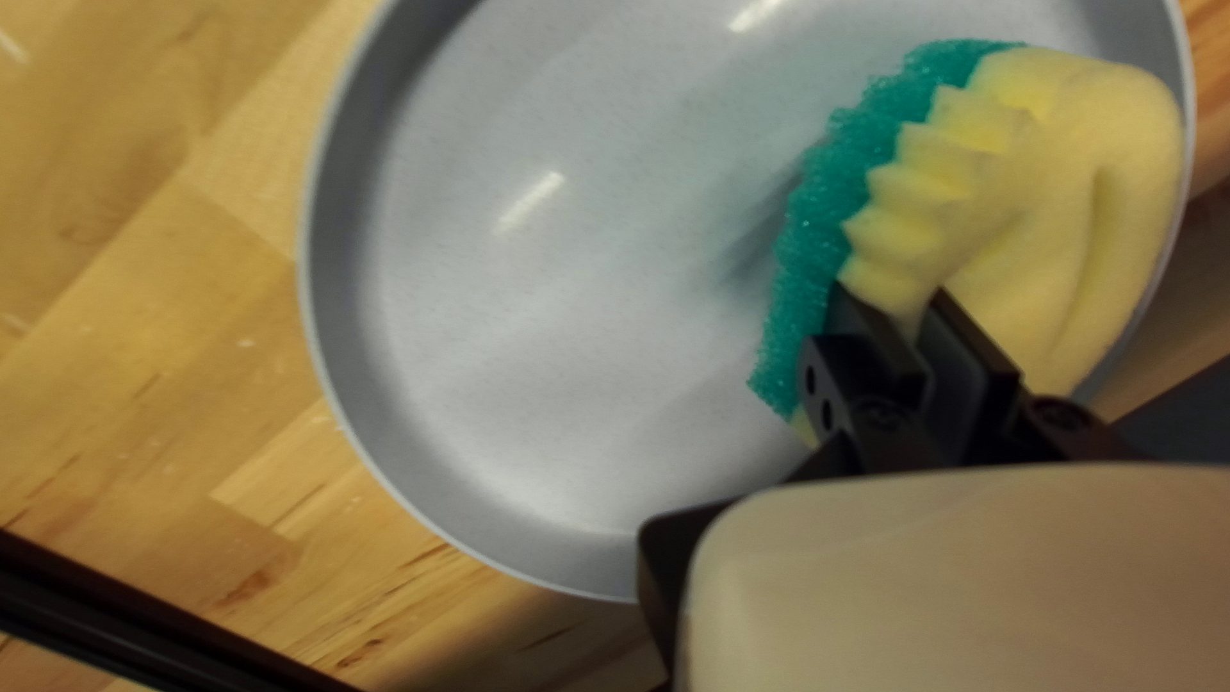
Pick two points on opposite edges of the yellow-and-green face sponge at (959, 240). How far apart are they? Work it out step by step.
Physical size ≈ 8.3 cm
Edge pixels: (788, 208), (1149, 277)
Size in the image = √((1149 − 788)² + (277 − 208)²) = 368 px
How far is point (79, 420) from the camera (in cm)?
21.3
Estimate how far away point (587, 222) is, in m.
0.20
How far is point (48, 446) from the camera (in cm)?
21.7
